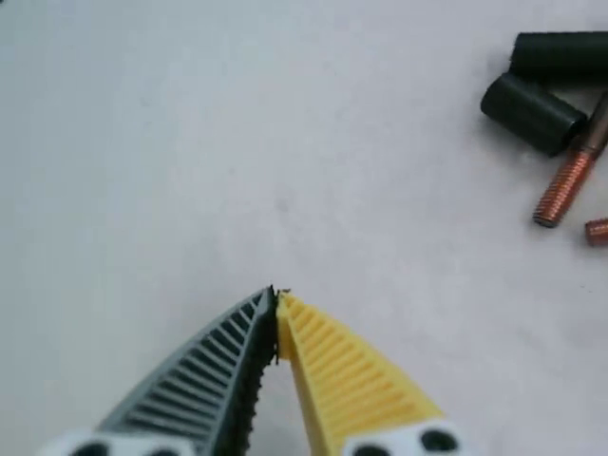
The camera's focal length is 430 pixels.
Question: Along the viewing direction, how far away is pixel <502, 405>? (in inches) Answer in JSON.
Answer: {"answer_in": 6.2}

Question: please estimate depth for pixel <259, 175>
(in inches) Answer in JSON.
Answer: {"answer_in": 9.6}

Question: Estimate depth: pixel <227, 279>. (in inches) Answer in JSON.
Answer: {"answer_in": 9.2}

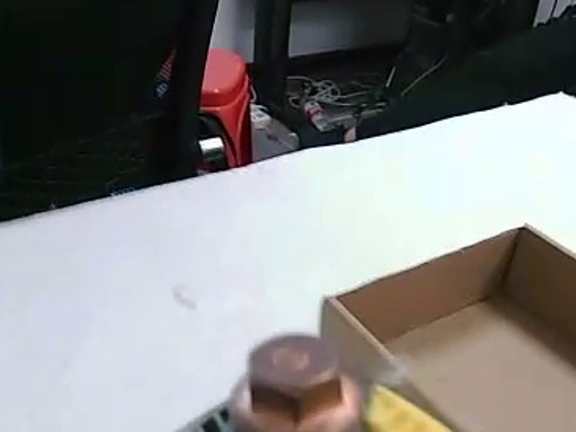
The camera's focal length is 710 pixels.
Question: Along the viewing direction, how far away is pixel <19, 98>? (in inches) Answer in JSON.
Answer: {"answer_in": 28.5}

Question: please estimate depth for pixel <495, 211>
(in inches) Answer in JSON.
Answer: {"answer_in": 25.1}

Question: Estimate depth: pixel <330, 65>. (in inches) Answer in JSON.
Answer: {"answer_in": 105.9}

